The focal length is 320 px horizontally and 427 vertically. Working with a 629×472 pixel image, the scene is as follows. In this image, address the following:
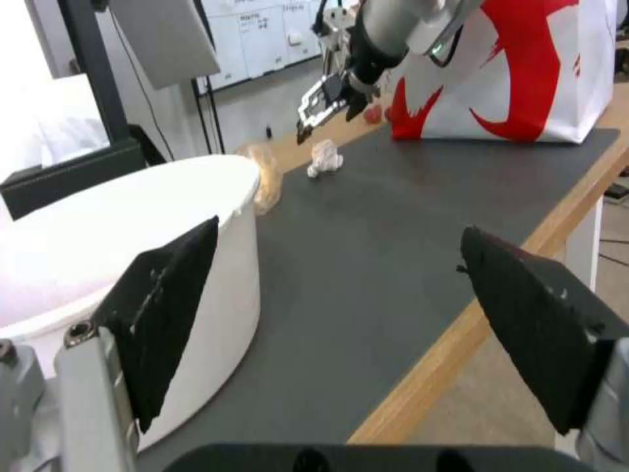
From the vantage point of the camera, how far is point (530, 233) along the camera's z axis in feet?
0.955

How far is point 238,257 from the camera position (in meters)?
0.210

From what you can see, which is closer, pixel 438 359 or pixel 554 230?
pixel 438 359

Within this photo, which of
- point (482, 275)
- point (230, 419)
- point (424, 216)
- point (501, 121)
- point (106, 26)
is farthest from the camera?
point (106, 26)

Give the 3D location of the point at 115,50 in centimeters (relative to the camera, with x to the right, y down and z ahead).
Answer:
(-149.4, -104.5, 238.7)

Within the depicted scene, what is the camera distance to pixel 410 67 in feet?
1.668

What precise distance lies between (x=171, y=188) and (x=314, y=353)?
0.205 meters

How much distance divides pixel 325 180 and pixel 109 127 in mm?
564

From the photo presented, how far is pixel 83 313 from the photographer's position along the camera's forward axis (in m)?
0.143

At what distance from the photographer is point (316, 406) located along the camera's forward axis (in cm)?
19.7

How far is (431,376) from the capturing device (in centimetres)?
20.3

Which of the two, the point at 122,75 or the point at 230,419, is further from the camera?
the point at 122,75

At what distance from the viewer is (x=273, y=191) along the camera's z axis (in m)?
0.451

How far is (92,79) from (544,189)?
86.5 centimetres

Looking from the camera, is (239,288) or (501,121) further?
(501,121)

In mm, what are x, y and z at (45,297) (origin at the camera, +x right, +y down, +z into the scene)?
(-231, 41, 271)

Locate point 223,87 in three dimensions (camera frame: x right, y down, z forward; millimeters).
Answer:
(-784, -972, 2788)

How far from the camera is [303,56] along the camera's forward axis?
10.527 feet

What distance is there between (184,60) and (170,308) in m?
1.875

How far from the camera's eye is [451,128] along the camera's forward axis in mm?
503

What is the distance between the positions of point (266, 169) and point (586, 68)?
0.420m

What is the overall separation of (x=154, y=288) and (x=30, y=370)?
0.029 m

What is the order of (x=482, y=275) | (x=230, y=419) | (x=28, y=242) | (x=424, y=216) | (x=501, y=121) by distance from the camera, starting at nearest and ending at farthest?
(x=482, y=275)
(x=230, y=419)
(x=28, y=242)
(x=424, y=216)
(x=501, y=121)
